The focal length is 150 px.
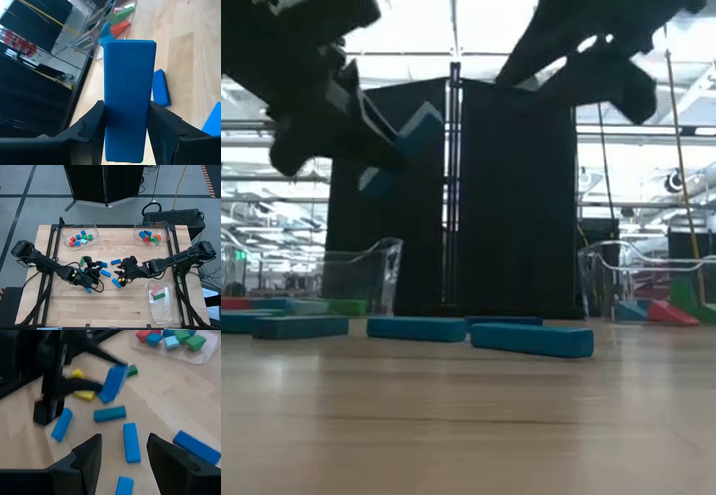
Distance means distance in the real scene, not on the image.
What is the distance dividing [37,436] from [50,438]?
0.038m

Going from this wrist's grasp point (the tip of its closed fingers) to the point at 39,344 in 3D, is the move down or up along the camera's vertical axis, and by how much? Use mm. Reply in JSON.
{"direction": "up", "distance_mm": 91}

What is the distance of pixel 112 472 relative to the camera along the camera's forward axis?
0.272 meters

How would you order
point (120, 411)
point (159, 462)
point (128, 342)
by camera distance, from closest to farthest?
point (159, 462) → point (120, 411) → point (128, 342)

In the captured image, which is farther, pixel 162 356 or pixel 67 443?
pixel 162 356

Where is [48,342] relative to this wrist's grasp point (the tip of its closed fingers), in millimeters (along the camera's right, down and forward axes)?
(-80, -97, 54)

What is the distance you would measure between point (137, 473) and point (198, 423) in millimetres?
150

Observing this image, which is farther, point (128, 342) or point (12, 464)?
point (128, 342)

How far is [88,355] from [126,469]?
384mm

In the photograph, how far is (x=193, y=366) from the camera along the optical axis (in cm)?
35.9

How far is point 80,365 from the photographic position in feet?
1.568

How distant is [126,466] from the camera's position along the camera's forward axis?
271 mm

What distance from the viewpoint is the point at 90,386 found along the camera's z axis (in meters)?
0.184

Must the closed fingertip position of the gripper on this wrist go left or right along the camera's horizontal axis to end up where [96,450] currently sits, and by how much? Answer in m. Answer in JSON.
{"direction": "left", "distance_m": 0.019}

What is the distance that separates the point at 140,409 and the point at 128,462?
4.70 inches

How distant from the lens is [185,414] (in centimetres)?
29.7

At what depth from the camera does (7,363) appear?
125 millimetres

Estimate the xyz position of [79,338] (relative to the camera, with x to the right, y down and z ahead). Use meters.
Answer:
(-0.034, -0.080, 0.161)

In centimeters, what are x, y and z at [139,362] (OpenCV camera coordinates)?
(8.0, -14.1, 41.6)

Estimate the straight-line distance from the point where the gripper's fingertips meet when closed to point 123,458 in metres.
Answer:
0.186

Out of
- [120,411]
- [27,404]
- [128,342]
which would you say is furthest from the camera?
[128,342]

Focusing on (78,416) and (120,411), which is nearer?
(120,411)

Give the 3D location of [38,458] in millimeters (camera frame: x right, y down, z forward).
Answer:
(-159, 103, 328)

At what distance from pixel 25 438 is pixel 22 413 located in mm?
93

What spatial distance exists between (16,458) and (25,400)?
18.5cm

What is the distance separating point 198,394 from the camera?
31.4 centimetres

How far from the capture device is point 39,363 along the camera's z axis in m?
0.166
